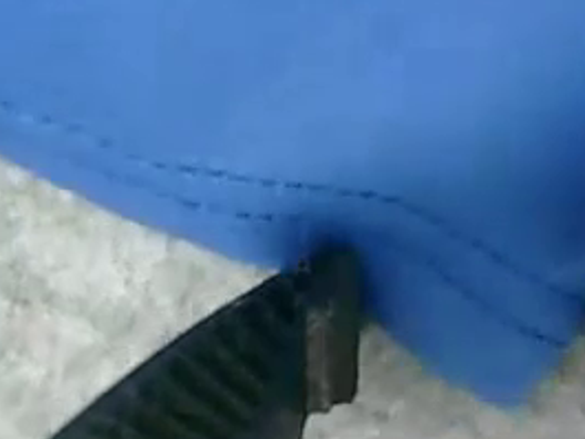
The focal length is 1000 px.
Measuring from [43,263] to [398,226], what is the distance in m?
0.044

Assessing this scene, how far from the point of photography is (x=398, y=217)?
4.91 inches

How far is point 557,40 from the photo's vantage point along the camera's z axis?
0.114 meters

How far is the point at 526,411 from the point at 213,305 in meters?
0.042

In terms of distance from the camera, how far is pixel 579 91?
0.382ft

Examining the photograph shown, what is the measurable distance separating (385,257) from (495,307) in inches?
0.61

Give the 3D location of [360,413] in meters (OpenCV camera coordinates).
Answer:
(0.009, 0.025, 0.134)

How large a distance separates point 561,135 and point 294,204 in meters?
0.034

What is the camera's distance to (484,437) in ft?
0.434

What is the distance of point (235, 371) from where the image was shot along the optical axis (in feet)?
0.355

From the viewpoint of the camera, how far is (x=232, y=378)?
107mm

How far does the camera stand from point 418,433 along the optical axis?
5.21 inches

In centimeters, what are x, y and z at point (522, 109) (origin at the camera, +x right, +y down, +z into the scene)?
(2.8, -1.3, 11.8)

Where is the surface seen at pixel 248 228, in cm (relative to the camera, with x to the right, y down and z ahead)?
(-0.5, 0.1, 12.7)

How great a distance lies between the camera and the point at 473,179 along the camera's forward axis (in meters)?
0.122

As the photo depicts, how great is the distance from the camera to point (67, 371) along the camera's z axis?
0.431 feet

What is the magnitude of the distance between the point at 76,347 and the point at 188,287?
1.5 centimetres
